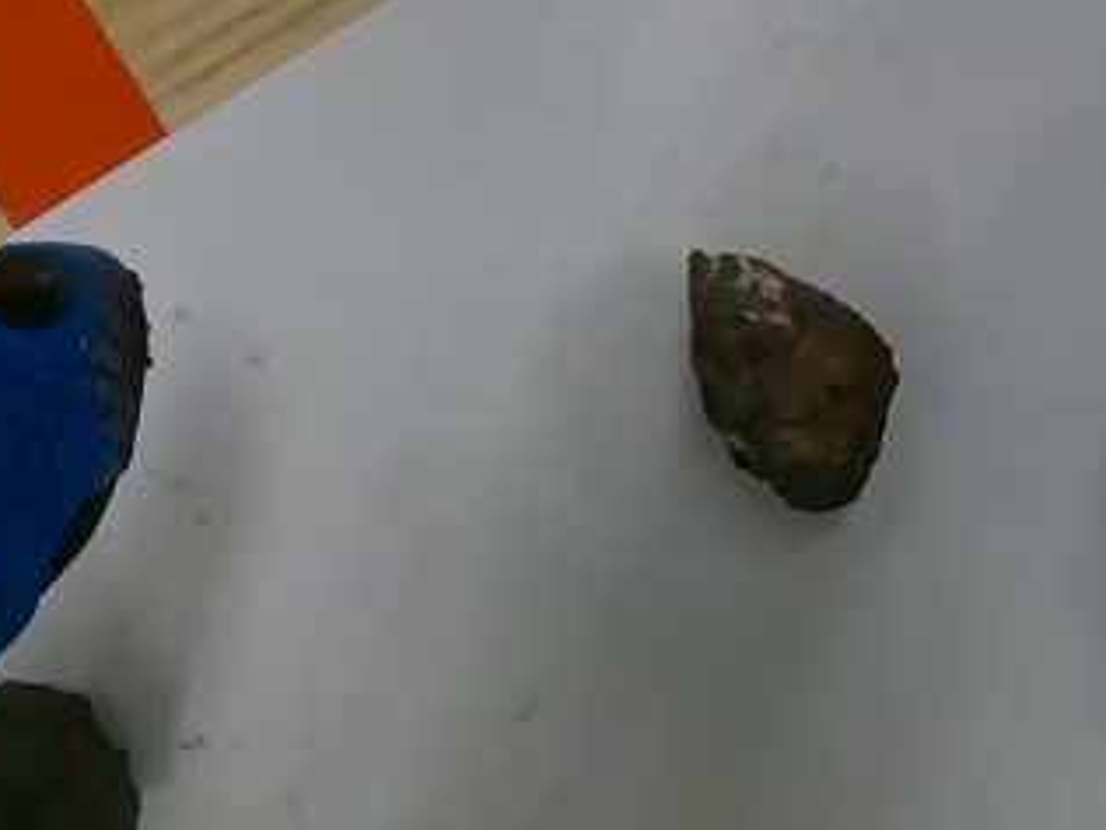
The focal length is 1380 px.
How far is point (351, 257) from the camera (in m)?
0.14
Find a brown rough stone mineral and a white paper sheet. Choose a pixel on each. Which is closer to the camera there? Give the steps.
Brown rough stone mineral: pixel (796, 376), depth ≈ 12.6 cm
White paper sheet: pixel (586, 782), depth ≈ 15.6 cm
Depths: 12.6 < 15.6
Closer to the camera: brown rough stone mineral
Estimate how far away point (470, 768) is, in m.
0.16
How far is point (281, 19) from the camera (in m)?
0.14
